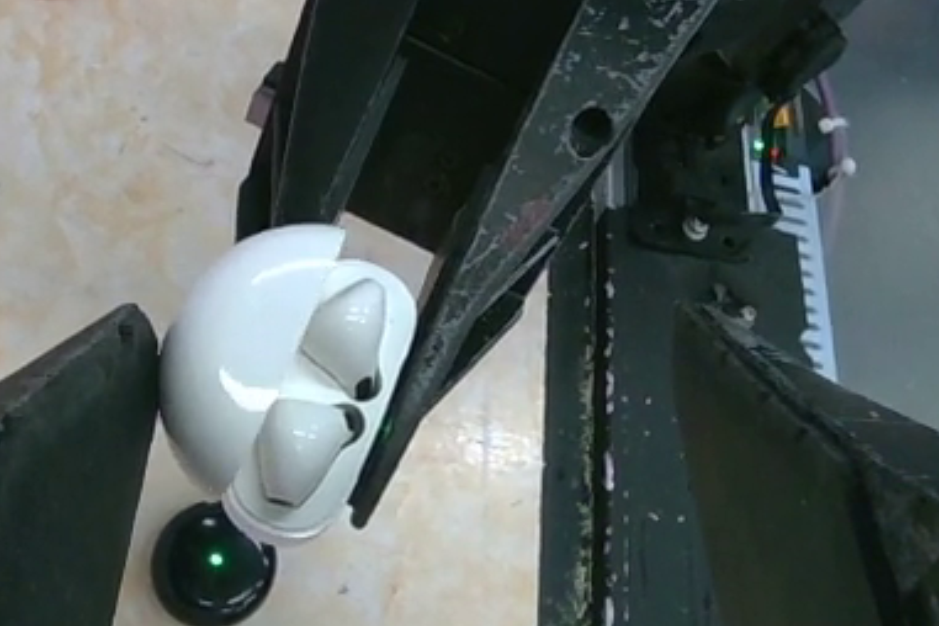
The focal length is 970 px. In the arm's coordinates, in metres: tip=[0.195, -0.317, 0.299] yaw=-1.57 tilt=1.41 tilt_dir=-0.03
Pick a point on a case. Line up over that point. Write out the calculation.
Case: pixel (240, 405)
Where the gripper would land: (402, 367)
Gap right in the picture: about -0.026 m
Gap up in the picture: about -0.013 m
Picture right, in the arm's axes = (cos(yaw), sin(yaw)) = (cos(-1.57), sin(-1.57)) = (0.001, -1.000)
Picture up, in the arm's axes = (-sin(yaw), cos(yaw)) = (1.000, 0.001)
Move = gap right * picture right + gap up * picture up = -0.026 * (0.001, -1.000) + (-0.013) * (1.000, 0.001) = (-0.013, 0.026) m
Goal = tip + move = (0.195, -0.317) + (-0.013, 0.026) = (0.182, -0.291) m
Length of the move = sqrt((-0.013)^2 + 0.026^2) = 0.029 m
Lined up before the move (within 0.02 m)? 0.029 >= 0.02, so no
